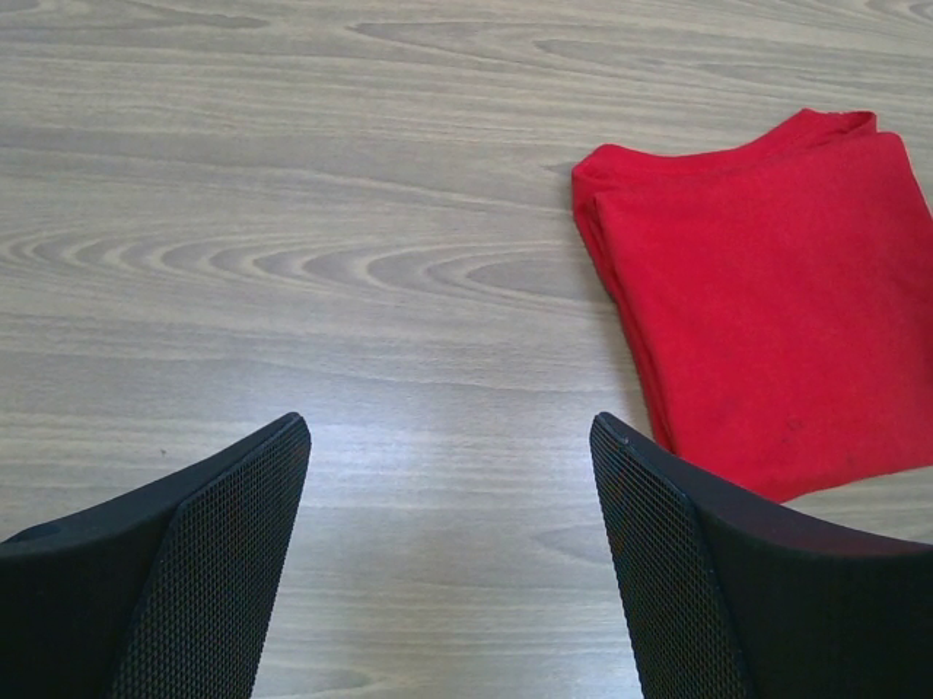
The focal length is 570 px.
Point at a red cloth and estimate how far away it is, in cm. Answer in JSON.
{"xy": [766, 265], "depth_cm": 33.7}
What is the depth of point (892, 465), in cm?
31.5
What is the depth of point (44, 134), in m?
0.32
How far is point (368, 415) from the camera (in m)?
0.30
